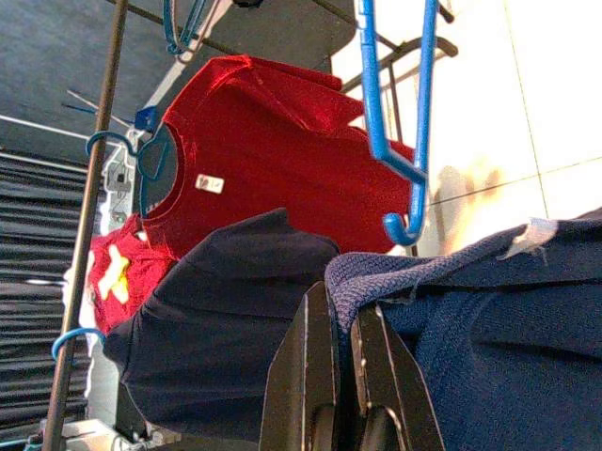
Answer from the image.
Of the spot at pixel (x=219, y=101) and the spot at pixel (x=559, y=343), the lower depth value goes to the spot at pixel (x=559, y=343).
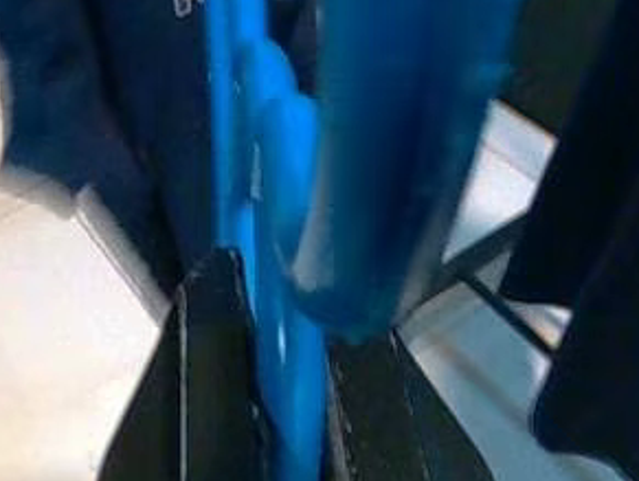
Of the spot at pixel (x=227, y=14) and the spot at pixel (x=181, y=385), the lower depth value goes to the spot at pixel (x=181, y=385).
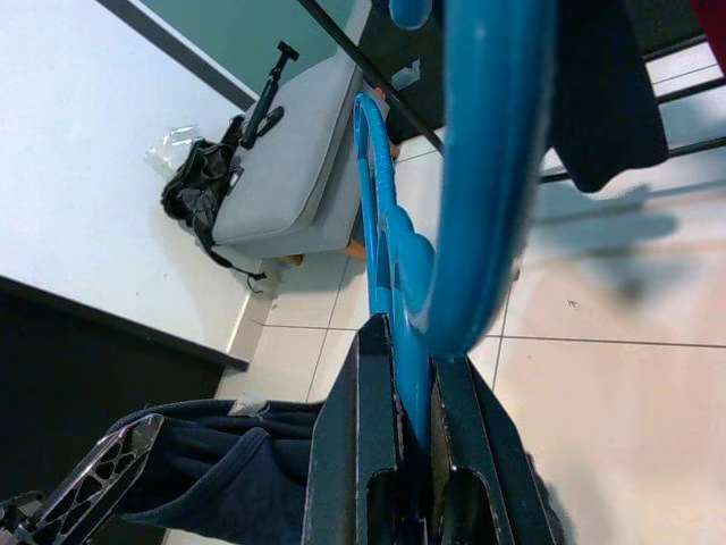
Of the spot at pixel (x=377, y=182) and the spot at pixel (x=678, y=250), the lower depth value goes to the spot at pixel (x=377, y=182).
